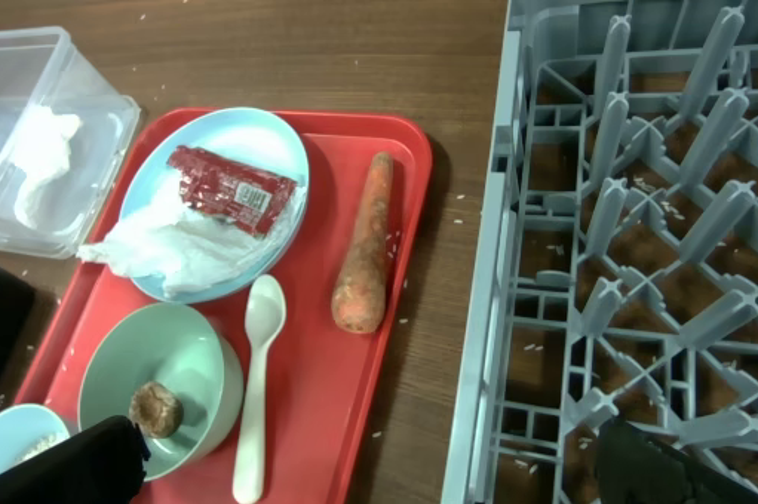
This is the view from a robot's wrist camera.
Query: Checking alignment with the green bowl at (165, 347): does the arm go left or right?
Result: left
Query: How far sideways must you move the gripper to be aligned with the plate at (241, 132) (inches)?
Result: left 4.6
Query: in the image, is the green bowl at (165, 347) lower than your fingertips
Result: no
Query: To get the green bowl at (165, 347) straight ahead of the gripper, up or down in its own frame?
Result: down
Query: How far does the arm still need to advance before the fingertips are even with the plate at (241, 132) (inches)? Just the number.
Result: 14.9
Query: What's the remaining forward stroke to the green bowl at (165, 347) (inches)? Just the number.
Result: 9.3
